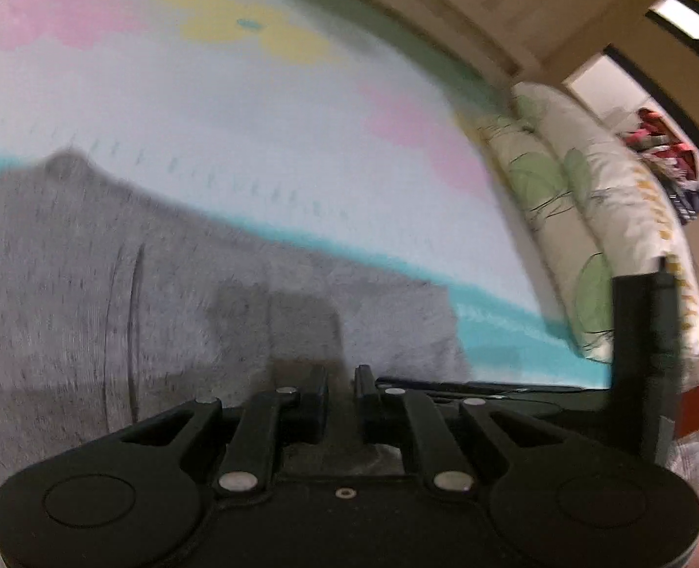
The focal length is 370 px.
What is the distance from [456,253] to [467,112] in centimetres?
64.5

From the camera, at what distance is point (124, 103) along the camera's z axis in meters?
0.260

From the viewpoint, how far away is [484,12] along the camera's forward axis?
0.971 m

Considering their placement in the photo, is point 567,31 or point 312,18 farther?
point 567,31

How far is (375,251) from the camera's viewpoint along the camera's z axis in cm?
35.4

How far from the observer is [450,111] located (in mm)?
790

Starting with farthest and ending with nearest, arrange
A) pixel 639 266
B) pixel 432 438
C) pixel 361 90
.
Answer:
1. pixel 361 90
2. pixel 639 266
3. pixel 432 438

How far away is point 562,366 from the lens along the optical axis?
471 mm

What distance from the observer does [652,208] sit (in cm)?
49.5

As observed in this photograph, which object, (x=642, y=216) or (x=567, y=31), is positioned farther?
(x=567, y=31)

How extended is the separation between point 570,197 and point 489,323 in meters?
0.388

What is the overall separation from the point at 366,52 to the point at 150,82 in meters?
0.563

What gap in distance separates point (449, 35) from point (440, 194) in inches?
39.04

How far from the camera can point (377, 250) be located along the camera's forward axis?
0.356 m

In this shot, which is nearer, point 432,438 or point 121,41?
point 432,438

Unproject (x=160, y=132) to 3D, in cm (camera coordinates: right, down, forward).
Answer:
(-16.6, -13.4, 26.9)

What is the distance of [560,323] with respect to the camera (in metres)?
0.543

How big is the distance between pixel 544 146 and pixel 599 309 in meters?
0.376

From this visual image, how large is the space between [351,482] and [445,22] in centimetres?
141.5

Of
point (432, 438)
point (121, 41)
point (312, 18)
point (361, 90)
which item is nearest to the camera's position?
point (432, 438)

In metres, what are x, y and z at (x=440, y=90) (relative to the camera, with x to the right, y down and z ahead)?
(0.240, -0.517, 0.852)

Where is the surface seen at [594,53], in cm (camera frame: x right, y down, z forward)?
(96.9, -92.4, 97.9)

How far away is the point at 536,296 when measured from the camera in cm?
53.3
